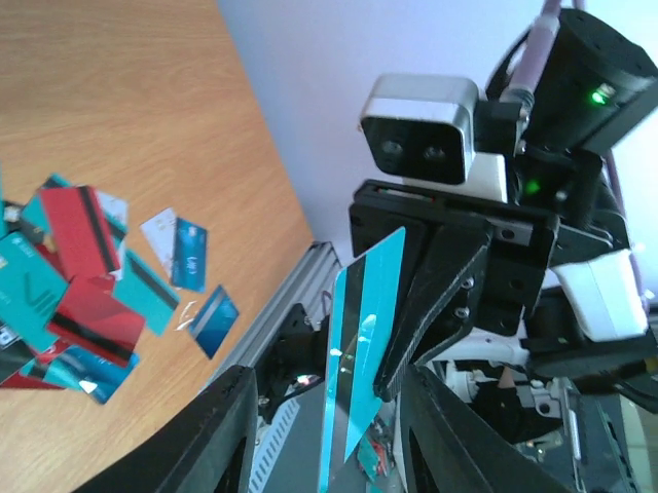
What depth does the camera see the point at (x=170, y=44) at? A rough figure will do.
53 cm
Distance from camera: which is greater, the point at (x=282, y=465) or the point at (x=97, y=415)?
The point at (x=282, y=465)
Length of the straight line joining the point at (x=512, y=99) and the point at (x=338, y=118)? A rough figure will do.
61 cm
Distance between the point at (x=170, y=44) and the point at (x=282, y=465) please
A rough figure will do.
59 cm
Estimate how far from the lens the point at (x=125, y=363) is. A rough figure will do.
38 cm
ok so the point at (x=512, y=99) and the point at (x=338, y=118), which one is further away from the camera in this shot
The point at (x=338, y=118)
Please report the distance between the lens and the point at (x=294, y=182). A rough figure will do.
81 cm
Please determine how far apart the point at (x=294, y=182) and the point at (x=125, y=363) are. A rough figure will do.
51 cm
